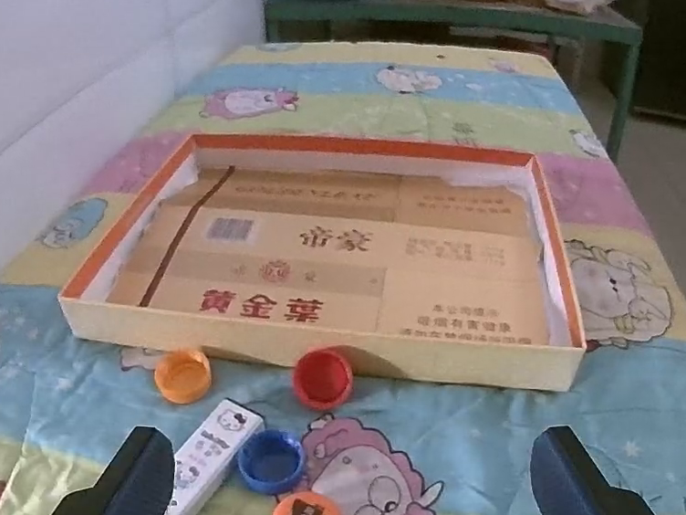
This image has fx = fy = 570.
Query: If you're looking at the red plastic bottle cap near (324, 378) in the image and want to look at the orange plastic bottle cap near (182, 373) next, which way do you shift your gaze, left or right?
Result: left
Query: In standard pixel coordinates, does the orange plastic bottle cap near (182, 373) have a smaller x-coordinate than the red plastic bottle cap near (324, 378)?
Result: yes
